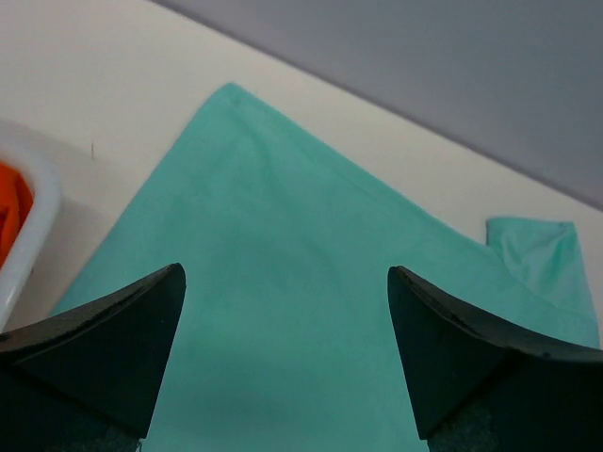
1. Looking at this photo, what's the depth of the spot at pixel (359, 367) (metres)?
0.352 m
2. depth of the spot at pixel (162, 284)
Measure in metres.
0.126 m
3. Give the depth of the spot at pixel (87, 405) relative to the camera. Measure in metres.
0.082 m
